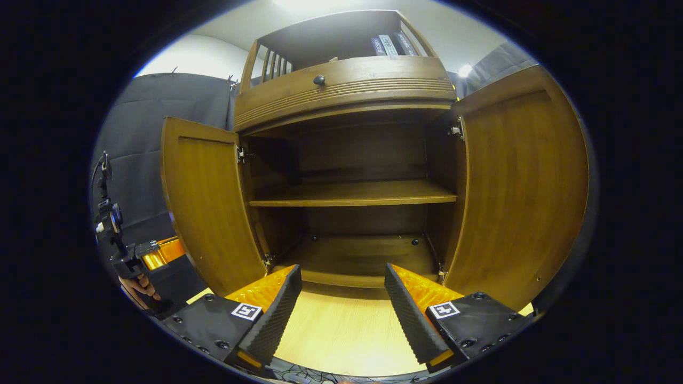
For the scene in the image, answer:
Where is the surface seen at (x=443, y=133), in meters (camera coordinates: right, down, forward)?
(0.259, -0.182, 0.355)

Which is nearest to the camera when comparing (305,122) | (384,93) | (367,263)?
(384,93)

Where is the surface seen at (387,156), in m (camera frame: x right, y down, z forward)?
(0.176, -0.180, 0.642)

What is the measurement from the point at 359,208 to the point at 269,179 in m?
0.399

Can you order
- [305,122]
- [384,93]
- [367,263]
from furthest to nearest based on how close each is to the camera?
[367,263] → [305,122] → [384,93]

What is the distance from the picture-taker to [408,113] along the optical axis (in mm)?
343

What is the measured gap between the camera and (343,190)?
493 millimetres

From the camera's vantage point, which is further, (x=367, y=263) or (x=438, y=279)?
(x=367, y=263)

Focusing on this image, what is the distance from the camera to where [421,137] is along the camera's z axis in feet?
1.918

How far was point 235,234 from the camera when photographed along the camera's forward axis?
0.383 metres

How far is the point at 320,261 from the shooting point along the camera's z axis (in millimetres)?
579

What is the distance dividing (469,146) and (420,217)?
0.500m

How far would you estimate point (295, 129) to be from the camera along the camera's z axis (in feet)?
1.661

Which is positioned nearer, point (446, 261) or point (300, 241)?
point (446, 261)

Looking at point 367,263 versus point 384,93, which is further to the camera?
point 367,263

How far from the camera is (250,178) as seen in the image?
45.3 centimetres

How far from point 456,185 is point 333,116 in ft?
1.079

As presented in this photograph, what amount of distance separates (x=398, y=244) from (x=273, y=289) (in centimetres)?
64.4

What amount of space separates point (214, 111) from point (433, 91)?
1284 mm

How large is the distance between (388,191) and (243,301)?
0.404 meters

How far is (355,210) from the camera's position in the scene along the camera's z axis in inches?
29.14

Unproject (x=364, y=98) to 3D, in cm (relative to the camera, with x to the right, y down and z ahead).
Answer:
(4.5, -22.4, 29.0)

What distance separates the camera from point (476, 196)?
0.776ft
